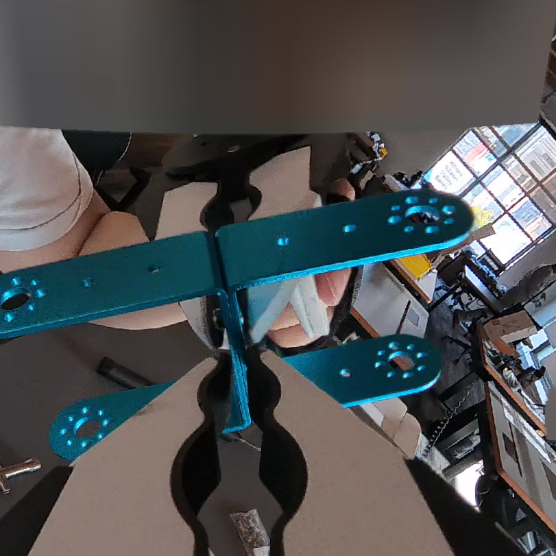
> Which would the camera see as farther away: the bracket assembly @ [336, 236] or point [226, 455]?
point [226, 455]
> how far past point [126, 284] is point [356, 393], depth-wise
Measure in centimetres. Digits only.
2.5
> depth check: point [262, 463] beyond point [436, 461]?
nope
